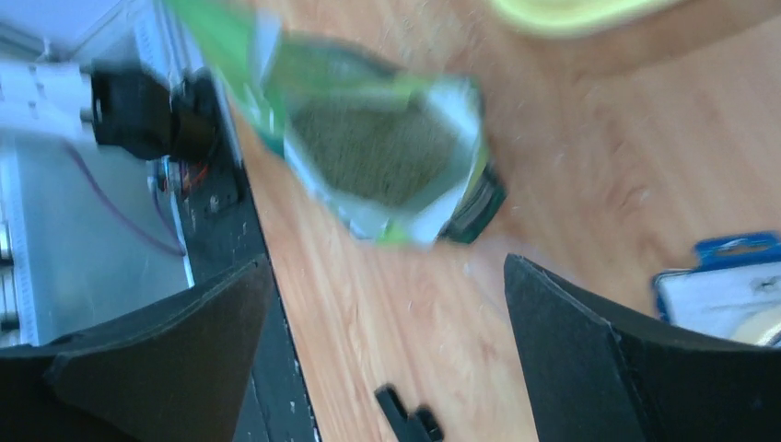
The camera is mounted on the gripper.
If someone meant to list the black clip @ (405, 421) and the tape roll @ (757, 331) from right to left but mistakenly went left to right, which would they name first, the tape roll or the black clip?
The black clip.
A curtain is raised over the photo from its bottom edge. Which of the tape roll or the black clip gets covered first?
The black clip.
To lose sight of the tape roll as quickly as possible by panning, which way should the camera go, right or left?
Left.
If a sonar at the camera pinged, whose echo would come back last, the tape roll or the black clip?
The black clip.
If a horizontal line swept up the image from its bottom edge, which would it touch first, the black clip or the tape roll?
The black clip.
